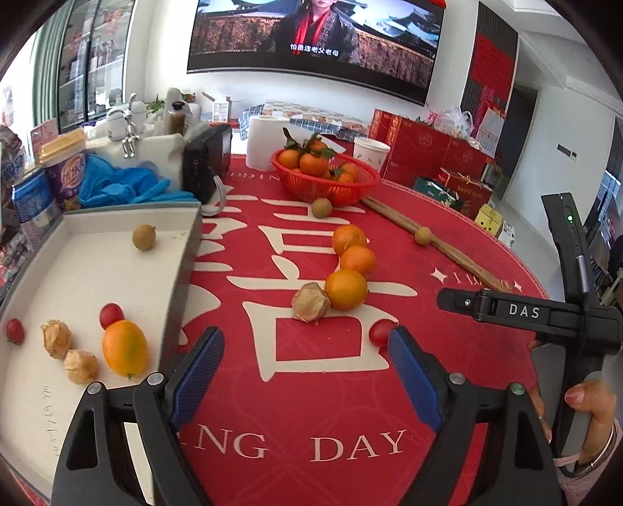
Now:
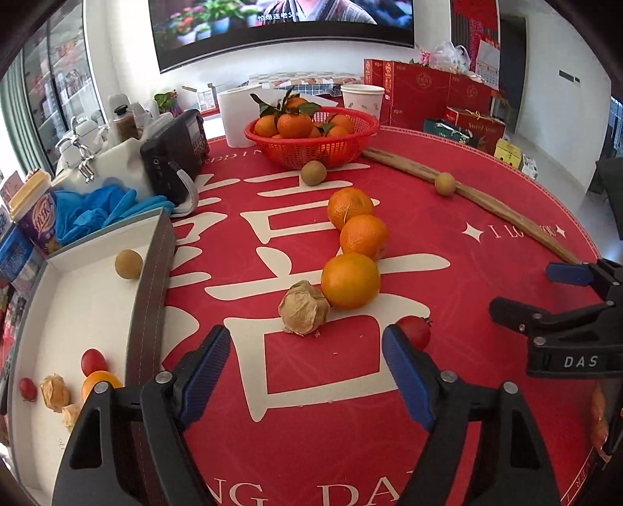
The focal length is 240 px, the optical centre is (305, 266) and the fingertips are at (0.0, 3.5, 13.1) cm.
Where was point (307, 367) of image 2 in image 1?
[308, 345]
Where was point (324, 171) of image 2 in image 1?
[330, 208]
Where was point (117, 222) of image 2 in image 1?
[147, 203]
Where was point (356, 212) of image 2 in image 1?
[355, 243]
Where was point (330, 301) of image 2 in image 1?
[331, 300]
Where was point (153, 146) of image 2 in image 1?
[199, 148]
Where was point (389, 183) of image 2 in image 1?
[379, 228]
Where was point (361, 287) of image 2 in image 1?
[356, 295]
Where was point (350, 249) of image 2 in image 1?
[349, 268]
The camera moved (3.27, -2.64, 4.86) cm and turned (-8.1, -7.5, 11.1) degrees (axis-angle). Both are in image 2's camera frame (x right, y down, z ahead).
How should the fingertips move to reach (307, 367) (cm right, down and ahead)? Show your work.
Same point in image 1: (308, 345)
Lens distortion: small
Corrected for the turn = (308, 345) rotated by (8.1, 7.5, -11.1) degrees = (351, 305)
Disparity in y = 305 - 367 = -62 px
Pixels from centre = 305 - 266 = 39 px
Depth = (focal length · move down - pixels from centre · move ahead) / disparity = (240 · (-2.64) - 39 · 4.86) / (-62) = (-633.6 - 189.54) / (-62) = -823.14 / (-62) = 13.3 cm
Right of the camera ≈ 0.1 cm
Down from the camera ≈ 6.0 cm
From the fingertips = (right, down, depth) - fingertips = (0.1, 6.0, 13.3) - (0.0, 3.5, 13.1) = (0.1, 2.5, 0.2) cm
Between the fingers? no
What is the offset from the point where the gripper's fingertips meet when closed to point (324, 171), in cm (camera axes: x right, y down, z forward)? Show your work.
Same point in image 1: (330, 208)
Lens distortion: small
Corrected for the turn = (330, 208) rotated by (8.1, 7.5, -11.1) degrees = (348, 162)
Disparity in x = 348 - 324 = 24 px
Pixels from centre = 348 - 305 = 43 px
Depth = (focal length · move right - pixels from centre · move ahead) / disparity = (240 · 3.27 - 43 · 4.86) / 24 = (784.8 - 208.98) / 24 = 575.82 / 24 = 24.0 cm
Right of the camera ≈ 2.1 cm
Down from the camera ≈ -10.0 cm
From the fingertips = (right, down, depth) - fingertips = (2.1, -10.0, 24.0) - (0.0, 3.5, 13.1) = (2.1, -13.5, 10.9) cm
Between the fingers? no
